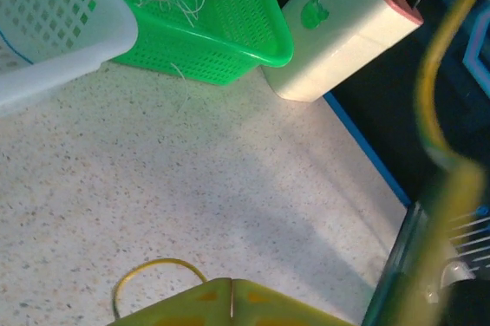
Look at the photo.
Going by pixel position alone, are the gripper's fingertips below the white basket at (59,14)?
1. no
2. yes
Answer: 2. yes
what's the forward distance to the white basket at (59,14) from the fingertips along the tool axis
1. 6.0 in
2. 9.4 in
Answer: 2. 9.4 in
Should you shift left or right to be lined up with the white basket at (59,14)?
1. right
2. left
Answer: 2. left
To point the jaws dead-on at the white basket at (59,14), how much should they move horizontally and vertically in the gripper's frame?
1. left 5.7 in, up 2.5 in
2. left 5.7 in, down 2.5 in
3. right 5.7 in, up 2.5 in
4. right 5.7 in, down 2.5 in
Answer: 1. left 5.7 in, up 2.5 in
